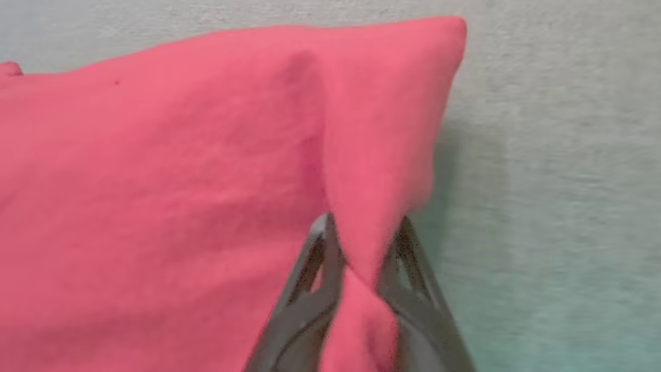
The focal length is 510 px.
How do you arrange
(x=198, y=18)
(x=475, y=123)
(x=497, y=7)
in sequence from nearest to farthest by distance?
(x=475, y=123) < (x=497, y=7) < (x=198, y=18)

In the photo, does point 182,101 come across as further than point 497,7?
No

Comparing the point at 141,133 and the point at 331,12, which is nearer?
the point at 141,133

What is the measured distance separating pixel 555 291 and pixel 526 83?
0.242 feet

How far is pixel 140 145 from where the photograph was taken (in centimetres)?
12.9

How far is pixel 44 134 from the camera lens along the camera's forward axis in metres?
0.148

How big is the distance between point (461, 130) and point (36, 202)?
121 mm

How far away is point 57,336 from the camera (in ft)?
0.364

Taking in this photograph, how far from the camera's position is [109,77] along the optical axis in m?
0.157

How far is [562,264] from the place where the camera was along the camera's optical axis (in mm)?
124

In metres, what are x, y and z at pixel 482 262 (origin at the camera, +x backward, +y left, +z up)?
(-0.130, -0.039, -0.020)

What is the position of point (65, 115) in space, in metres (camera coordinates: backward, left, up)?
(-0.151, 0.077, 0.020)

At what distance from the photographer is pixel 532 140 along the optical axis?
0.487ft

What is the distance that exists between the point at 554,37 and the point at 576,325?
0.352ft

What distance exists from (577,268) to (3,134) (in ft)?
0.548

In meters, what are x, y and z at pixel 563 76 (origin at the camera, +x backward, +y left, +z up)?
(-0.162, -0.076, 0.036)

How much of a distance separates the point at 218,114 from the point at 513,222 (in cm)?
8.1

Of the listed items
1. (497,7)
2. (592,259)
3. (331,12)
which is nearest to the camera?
(592,259)

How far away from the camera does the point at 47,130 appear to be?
14.9 centimetres

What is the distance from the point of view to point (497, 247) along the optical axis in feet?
0.428

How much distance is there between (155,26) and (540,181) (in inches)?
7.78

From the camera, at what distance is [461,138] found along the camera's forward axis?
0.155 meters

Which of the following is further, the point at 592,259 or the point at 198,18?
the point at 198,18
